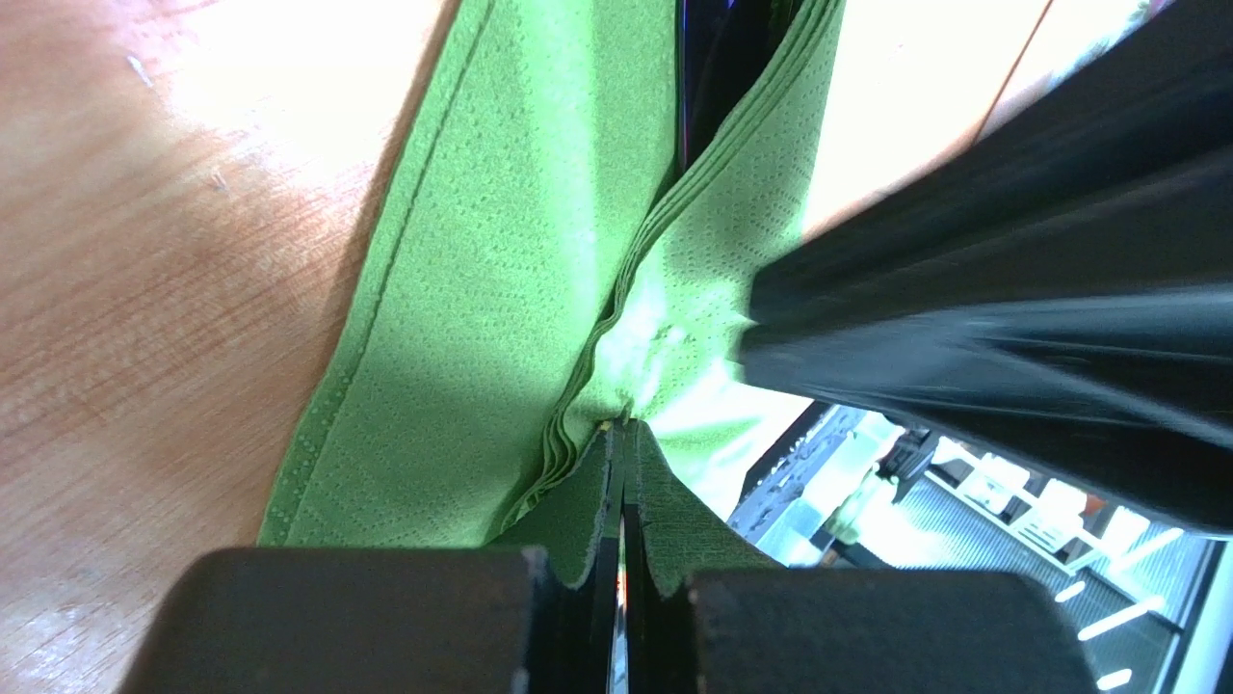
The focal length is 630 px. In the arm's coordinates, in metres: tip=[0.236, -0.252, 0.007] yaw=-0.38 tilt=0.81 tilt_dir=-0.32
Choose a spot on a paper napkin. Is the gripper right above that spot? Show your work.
Paper napkin: at (492, 289)
Going straight down, the gripper lands at: (615, 427)
Error right in the image: about -0.027 m
Error up in the image: about 0.061 m
Image right, in the arm's axes = (cos(yaw), sin(yaw)) = (cos(-0.38), sin(-0.38)) = (0.929, -0.371)
Image up, in the arm's axes = (-sin(yaw), cos(yaw)) = (0.371, 0.929)
Move = error right * image right + error up * image up = -0.027 * (0.929, -0.371) + 0.061 * (0.371, 0.929) = (-0.002, 0.067) m
New position = tip + move = (0.236, -0.252) + (-0.002, 0.067) = (0.234, -0.185) m
Length of the move = sqrt((-0.002)^2 + 0.067^2) = 0.067 m
Lined up (within 0.02 m)? 0.067 >= 0.02, so no
